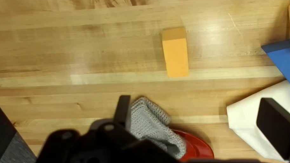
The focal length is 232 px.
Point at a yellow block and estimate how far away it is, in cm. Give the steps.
Position in the image: (177, 55)
Edge pixels: (173, 28), (177, 76)
Size in pixels = √((177 - 173)² + (76 - 28)²) = 48 px
True size ≈ 8.1 cm
Depth = focal length × true size / size in pixels = 232 × 8.1 / 48 = 39.1 cm
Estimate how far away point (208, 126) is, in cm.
54.1
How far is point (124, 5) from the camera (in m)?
0.361
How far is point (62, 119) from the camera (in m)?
0.541
